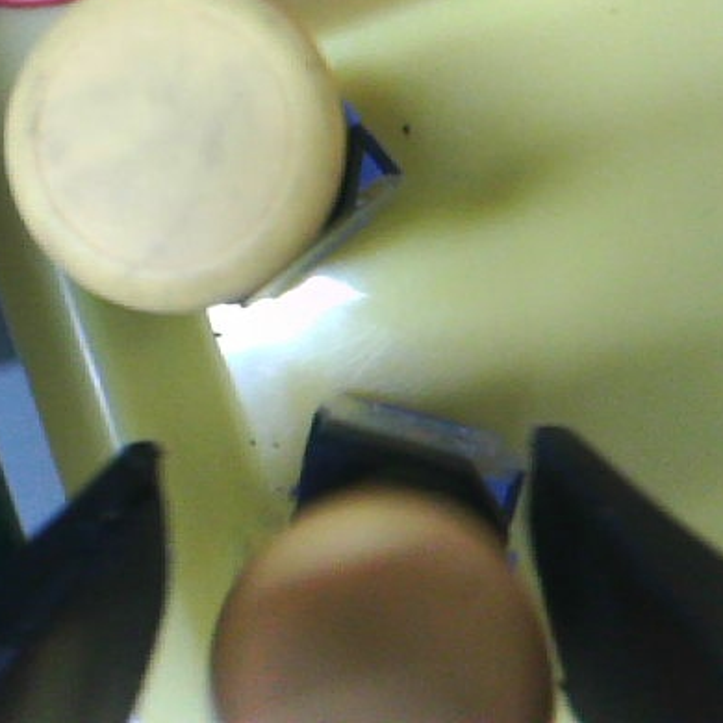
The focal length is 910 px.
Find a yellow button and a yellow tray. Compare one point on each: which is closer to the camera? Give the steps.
Yellow button: at (175, 134), depth ≈ 10.0 cm
Yellow tray: at (640, 60), depth ≈ 17.0 cm
Compare the depths: 10.0 < 17.0
Closer: yellow button
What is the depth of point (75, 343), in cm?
15.0
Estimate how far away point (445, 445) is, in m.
0.142
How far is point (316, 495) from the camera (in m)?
0.119
